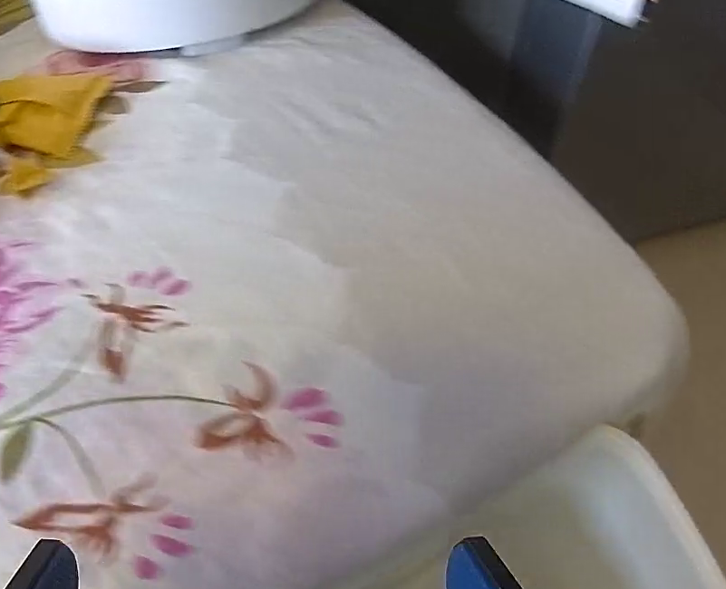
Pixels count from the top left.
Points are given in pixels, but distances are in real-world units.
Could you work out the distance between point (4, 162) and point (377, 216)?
Straight line: 19.3 cm.
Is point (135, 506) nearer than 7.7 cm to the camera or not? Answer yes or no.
No
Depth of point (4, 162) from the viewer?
Estimated at 24.4 cm.
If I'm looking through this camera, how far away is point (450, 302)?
Its depth is about 23.3 cm.
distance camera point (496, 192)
Somewhere near 27.6 cm.
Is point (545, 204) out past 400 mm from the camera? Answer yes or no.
No
